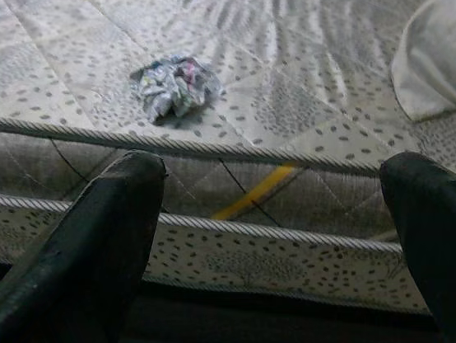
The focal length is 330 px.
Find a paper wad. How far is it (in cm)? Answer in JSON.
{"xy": [174, 84], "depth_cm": 30.5}
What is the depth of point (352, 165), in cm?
28.5
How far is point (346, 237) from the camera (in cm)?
30.6
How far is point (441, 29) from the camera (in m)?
0.324
